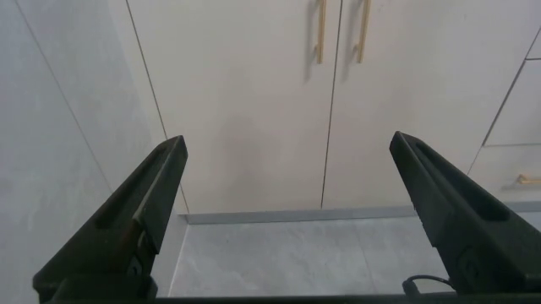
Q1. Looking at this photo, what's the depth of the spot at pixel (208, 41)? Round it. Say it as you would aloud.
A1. twenty-two inches

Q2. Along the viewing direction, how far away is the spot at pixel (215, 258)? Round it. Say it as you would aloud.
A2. thirty-three inches

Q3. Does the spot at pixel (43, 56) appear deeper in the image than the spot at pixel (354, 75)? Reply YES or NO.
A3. NO

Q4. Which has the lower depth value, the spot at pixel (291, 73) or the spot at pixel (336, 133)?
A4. the spot at pixel (291, 73)

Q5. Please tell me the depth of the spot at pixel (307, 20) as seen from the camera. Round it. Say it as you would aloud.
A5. twenty-one inches

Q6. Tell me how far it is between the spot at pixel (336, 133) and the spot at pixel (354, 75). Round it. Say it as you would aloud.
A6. six inches

